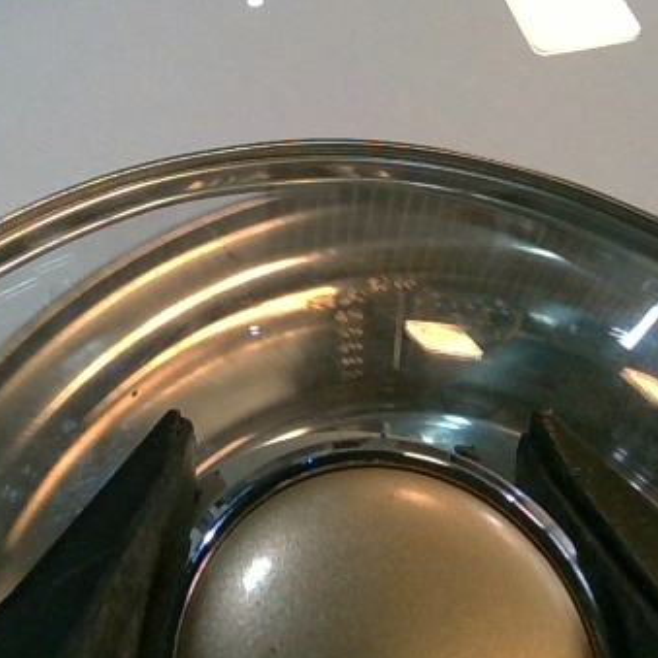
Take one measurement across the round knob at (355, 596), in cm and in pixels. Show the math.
Actual size ≈ 3.8 cm
Edges: (191, 596), (571, 596)
Size in pixels = 571 - 191 = 380 px
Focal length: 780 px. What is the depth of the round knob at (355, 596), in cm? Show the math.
Distance from the camera = focal length · actual size / size in pixels = 780 · 3.8 / 380 = 7.8 cm
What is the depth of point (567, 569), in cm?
7.9
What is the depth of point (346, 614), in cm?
7.4
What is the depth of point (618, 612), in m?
0.072
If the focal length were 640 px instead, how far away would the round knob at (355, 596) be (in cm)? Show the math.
Distance from the camera = focal length · actual size / size in pixels = 640 · 3.8 / 380 = 6.4 cm
